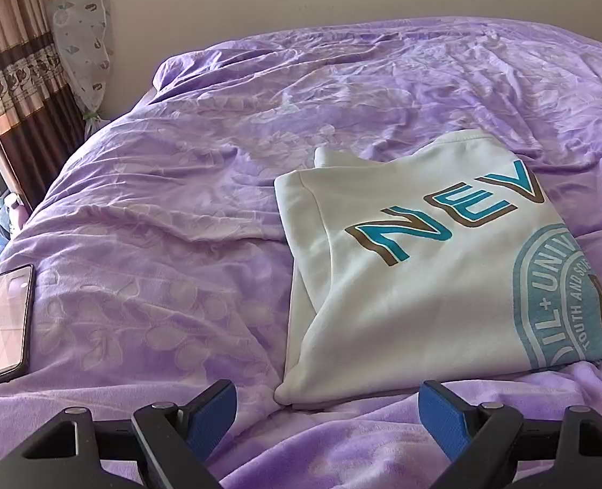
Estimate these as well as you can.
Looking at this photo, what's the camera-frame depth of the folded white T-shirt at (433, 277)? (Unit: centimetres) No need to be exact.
27
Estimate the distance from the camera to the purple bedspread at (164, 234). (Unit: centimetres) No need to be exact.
37
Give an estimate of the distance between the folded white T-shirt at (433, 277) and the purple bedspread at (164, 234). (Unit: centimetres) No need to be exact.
25
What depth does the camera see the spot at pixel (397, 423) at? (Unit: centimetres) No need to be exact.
18
